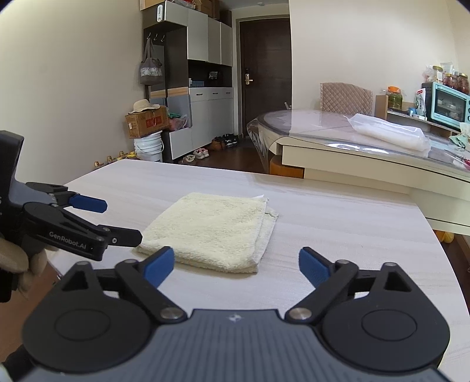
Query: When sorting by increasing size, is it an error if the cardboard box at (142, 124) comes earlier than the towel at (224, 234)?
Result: yes
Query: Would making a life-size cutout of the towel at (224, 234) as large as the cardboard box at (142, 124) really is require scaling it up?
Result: yes
